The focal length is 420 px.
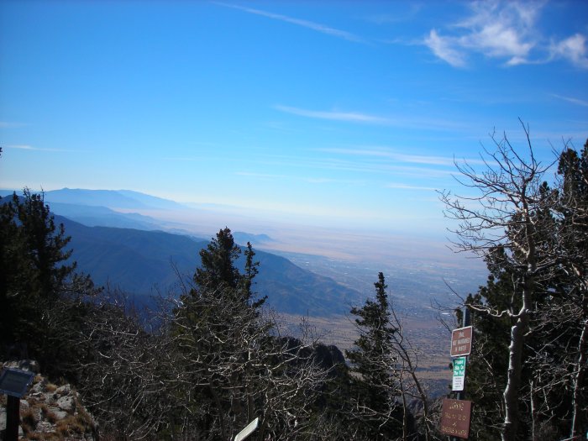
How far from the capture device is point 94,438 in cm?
929

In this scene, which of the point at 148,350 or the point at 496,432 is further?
the point at 496,432

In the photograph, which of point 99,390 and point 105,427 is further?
point 99,390

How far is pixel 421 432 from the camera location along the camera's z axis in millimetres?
17125

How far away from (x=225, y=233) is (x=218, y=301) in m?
11.6

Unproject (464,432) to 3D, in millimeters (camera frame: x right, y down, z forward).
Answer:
(2180, 2700, 5414)

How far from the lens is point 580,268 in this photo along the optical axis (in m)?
7.14

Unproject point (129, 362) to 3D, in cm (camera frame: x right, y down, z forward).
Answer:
(-377, 326, 976)

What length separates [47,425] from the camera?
29.2ft

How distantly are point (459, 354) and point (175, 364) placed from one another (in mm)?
7304

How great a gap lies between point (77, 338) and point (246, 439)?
1667 cm

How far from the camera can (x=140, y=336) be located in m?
11.4

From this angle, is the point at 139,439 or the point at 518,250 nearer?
the point at 518,250

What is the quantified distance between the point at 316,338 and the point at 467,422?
5.79 m

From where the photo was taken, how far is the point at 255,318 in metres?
11.9

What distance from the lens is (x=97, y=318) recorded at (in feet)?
42.3

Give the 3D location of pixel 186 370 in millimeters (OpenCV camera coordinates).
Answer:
(-3217, 4491, 12750)

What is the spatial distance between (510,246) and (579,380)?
4208mm

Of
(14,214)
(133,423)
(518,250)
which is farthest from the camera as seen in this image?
(14,214)

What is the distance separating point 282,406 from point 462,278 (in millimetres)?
63595

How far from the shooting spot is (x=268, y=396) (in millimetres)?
9484

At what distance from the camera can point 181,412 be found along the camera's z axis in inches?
559

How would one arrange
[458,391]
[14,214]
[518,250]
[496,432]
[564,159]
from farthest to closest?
[14,214] > [496,432] > [564,159] > [518,250] > [458,391]
